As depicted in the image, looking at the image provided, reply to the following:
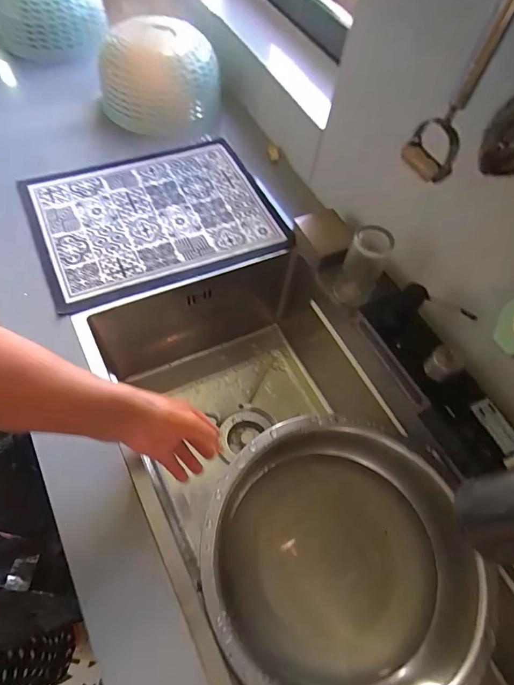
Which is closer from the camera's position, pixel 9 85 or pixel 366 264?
pixel 366 264

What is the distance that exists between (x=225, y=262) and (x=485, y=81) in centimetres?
36.9

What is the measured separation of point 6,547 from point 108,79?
0.87 meters

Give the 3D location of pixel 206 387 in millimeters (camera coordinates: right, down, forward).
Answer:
(-97, 89, 724)

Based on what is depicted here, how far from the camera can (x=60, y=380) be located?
0.35 metres

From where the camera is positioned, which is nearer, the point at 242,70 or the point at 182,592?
the point at 182,592

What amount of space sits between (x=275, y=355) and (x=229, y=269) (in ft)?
0.73

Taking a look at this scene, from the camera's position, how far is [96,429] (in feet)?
1.22

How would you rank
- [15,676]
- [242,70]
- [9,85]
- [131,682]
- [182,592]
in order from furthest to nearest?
1. [9,85]
2. [242,70]
3. [15,676]
4. [182,592]
5. [131,682]

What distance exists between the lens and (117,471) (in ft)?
1.49

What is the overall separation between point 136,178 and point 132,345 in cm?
30.2

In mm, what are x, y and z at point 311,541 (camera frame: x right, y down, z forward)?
(74, 276, 507)

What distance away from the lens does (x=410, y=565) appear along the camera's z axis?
1.603ft

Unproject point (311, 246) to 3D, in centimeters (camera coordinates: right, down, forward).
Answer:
(8.2, -14.2, 62.1)

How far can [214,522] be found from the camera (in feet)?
1.41

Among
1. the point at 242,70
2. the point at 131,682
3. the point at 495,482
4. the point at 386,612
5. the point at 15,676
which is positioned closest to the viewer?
the point at 495,482

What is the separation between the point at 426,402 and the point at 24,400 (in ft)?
1.50

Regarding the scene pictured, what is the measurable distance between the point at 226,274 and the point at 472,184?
0.35 m

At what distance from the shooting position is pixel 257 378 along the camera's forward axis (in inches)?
29.51

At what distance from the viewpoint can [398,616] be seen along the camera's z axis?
1.485ft

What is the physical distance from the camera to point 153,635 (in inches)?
13.99

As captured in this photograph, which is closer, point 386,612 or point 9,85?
point 386,612

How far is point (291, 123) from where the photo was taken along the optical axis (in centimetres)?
89.5
